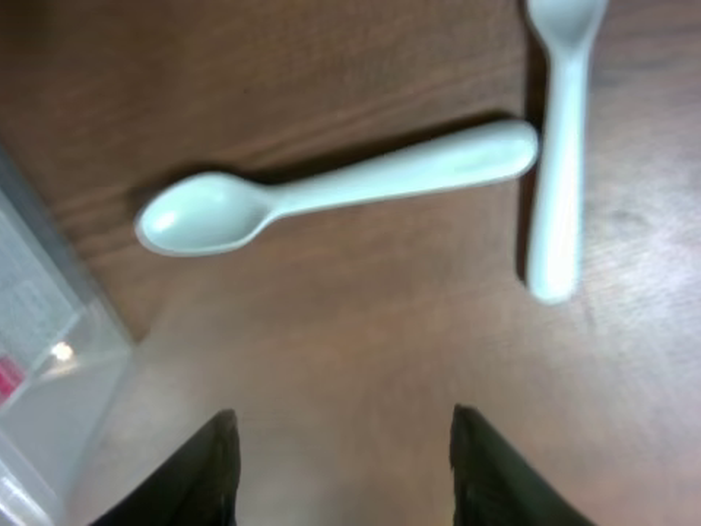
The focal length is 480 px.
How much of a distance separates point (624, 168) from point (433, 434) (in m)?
0.163

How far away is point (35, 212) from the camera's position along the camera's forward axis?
0.197 meters

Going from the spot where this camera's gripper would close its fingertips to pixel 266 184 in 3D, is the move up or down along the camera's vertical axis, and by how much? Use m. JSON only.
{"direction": "up", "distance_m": 0.067}

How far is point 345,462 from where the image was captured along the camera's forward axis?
0.275m

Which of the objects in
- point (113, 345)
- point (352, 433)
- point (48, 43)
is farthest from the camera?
point (352, 433)

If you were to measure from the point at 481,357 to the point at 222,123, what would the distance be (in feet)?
0.533

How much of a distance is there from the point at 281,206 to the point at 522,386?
154mm

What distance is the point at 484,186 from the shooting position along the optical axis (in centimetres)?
19.6

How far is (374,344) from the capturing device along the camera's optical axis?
0.235 metres

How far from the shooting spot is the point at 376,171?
0.632 feet

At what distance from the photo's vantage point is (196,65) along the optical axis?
0.576ft

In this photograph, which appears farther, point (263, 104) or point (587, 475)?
point (587, 475)

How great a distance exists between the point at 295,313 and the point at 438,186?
89mm

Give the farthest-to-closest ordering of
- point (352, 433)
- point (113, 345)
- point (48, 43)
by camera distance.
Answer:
point (352, 433) > point (113, 345) > point (48, 43)

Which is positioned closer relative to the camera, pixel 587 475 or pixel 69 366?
pixel 69 366

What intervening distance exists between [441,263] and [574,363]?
3.53 inches

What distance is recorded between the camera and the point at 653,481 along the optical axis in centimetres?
27.8

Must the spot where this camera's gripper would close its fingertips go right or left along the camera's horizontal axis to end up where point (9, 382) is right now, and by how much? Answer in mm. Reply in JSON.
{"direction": "left", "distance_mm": 112}

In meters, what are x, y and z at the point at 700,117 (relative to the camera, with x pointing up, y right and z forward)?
(0.055, 0.133, 0.183)

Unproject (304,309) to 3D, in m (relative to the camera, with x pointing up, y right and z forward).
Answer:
(-0.022, -0.022, 0.226)

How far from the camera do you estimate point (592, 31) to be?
0.169m

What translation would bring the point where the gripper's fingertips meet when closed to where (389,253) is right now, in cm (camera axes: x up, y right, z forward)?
(3.9, 2.1, 11.7)

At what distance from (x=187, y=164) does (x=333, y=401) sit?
141 millimetres

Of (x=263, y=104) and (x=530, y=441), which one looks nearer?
(x=263, y=104)

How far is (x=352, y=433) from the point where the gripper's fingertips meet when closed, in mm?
179

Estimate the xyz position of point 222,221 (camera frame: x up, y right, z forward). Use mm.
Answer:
(18, -55, 202)

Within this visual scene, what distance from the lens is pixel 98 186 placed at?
0.198 meters
